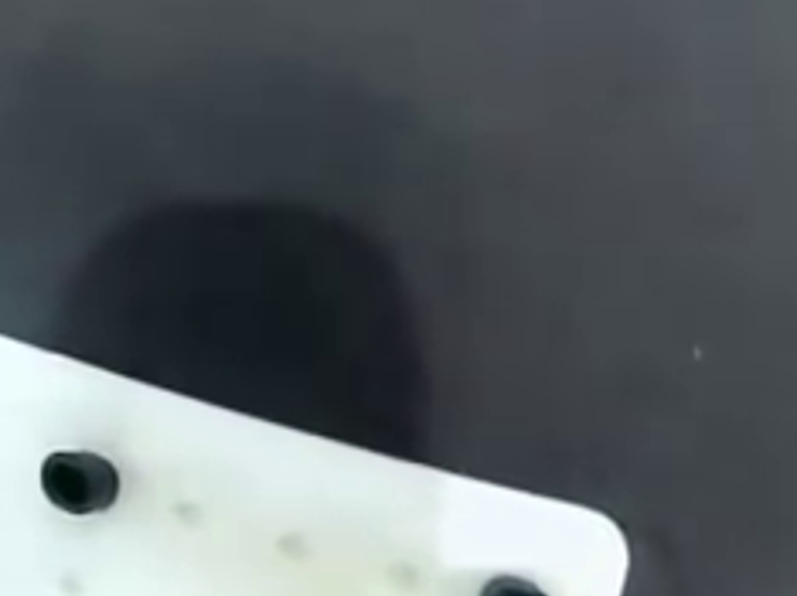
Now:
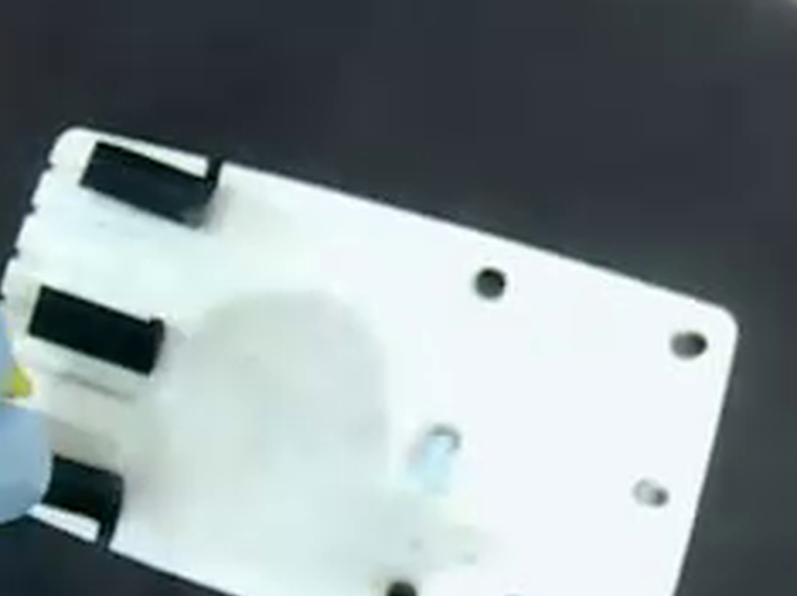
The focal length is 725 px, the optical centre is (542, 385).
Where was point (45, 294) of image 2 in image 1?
out of view
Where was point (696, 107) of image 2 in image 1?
[551, 55]
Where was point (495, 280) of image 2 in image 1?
[89, 452]
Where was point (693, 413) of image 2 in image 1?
out of view
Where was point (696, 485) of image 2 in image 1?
out of view
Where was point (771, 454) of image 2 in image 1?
out of view
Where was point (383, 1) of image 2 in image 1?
out of view
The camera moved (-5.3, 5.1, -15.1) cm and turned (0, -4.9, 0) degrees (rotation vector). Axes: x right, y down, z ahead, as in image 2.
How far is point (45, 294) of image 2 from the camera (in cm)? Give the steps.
Same point in image 1: out of view, so can't triangulate
Estimated depth ≈ 21.9 cm
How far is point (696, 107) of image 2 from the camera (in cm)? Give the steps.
Same point in image 1: (551, 55)
Lens distortion: too large to triangulate
Estimated depth ≈ 29.2 cm
